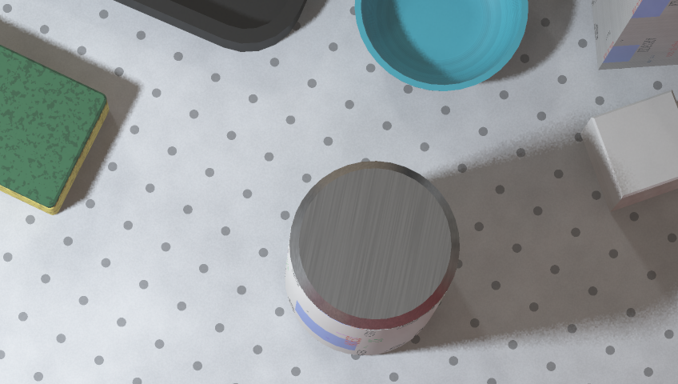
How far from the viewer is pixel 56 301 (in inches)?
47.52

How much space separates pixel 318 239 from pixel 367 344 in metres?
0.075

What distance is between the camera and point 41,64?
1199mm

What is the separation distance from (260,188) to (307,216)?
116 millimetres

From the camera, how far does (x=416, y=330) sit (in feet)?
3.835

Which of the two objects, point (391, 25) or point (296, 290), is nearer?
point (296, 290)

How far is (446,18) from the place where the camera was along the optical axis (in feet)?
4.047

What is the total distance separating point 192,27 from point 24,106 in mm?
89

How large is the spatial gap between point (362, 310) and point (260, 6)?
0.648 feet

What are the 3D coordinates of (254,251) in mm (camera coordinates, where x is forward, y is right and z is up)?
(1215, -40, -28)

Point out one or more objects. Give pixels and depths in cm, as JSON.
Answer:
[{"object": "can", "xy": [370, 257], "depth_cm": 110.5}]

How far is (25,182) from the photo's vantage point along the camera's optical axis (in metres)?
1.189

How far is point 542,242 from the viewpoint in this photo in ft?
4.006

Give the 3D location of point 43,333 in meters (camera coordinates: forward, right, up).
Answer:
(1.204, -0.139, -0.066)

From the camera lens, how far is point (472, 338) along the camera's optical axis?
1.212m

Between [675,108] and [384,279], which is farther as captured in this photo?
[675,108]

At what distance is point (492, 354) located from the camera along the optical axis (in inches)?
47.67
